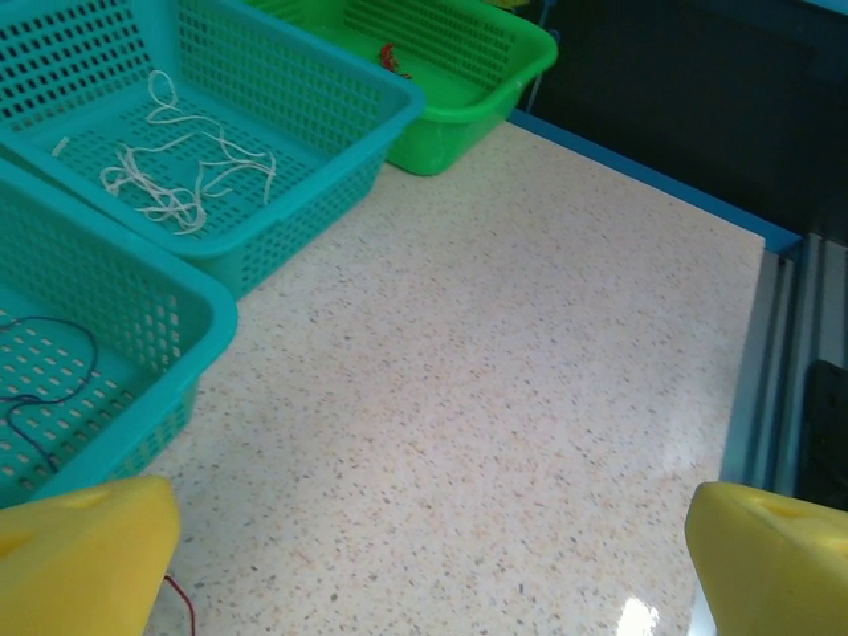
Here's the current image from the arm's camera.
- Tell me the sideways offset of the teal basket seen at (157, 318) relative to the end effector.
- Left 165 millimeters
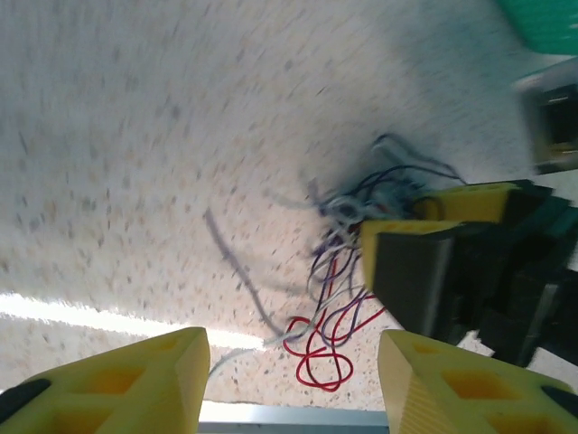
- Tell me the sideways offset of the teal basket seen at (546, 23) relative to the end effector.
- Right 185 millimeters
